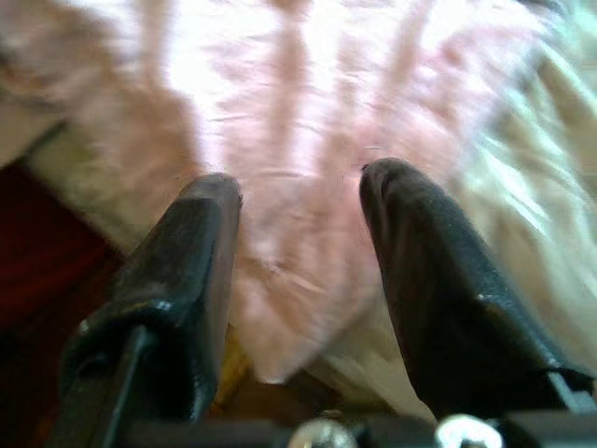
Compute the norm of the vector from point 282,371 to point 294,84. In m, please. About 0.170 m
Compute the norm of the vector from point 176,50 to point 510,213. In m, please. About 0.216 m
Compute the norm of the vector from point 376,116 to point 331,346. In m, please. About 0.141 m
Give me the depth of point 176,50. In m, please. About 0.229 m
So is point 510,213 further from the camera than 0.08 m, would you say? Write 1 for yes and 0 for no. 1
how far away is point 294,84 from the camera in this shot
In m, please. About 0.228 m
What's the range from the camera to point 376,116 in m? About 0.213 m
